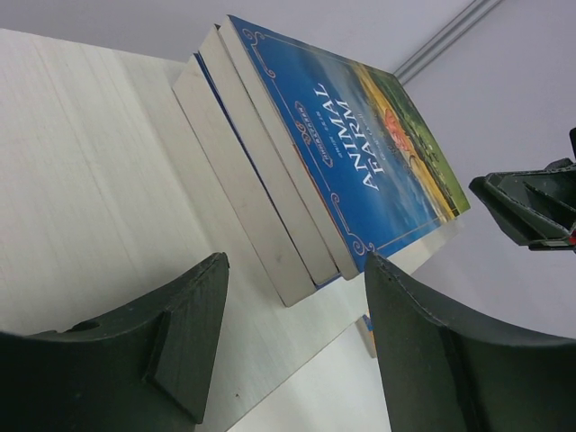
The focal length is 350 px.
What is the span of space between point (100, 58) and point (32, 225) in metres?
0.107

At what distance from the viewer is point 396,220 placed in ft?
0.660

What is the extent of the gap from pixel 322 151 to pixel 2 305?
0.142 metres

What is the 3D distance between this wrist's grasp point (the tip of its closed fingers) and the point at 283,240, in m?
0.031

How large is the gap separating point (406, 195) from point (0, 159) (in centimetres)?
20.6

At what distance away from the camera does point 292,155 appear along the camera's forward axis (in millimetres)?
169

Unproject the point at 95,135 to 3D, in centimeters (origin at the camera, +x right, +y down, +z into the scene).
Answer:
(-9.1, -3.8, 16.2)

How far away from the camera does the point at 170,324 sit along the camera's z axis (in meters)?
0.084

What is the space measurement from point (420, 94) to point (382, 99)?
57.0 cm

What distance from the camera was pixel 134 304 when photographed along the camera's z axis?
9.1 centimetres

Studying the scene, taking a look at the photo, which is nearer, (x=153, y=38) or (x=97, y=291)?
(x=97, y=291)

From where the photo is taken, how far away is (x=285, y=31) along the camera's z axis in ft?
1.537

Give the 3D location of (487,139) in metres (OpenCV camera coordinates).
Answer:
(0.398, -0.158, 0.713)

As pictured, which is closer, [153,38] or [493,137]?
[153,38]

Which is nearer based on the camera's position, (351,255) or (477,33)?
(351,255)

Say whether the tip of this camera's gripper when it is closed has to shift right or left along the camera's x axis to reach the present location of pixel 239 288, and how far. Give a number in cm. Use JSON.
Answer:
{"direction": "left", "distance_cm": 2.7}

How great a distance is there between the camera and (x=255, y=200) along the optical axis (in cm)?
18.6

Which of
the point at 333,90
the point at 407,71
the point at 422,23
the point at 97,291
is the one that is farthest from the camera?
the point at 407,71

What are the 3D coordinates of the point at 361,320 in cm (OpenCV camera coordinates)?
(14.5, 22.0, 74.1)

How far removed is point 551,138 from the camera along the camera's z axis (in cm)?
65.1

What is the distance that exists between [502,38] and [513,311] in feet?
1.823

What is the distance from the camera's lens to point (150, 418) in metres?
0.076

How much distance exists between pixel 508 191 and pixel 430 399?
0.289m

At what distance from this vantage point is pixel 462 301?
0.800 m

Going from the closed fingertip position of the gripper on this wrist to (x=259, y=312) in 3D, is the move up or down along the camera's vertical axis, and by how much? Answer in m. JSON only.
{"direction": "down", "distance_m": 0.028}

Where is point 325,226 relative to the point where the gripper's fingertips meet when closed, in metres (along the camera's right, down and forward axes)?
(0.014, -0.015, 0.014)

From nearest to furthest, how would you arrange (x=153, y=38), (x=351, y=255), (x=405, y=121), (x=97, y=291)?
(x=97, y=291), (x=351, y=255), (x=405, y=121), (x=153, y=38)
